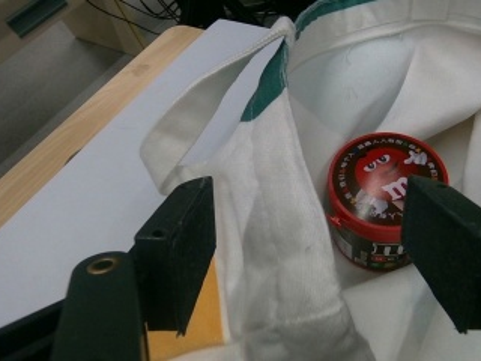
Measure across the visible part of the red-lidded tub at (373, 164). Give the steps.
Real size ≈ 8.7 cm
Opposite edges: (348, 258), (406, 136)
Apparent size = √((406 − 348)² + (258 − 136)²) = 135 px
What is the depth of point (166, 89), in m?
0.376
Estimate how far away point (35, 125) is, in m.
1.398
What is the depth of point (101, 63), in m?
1.554
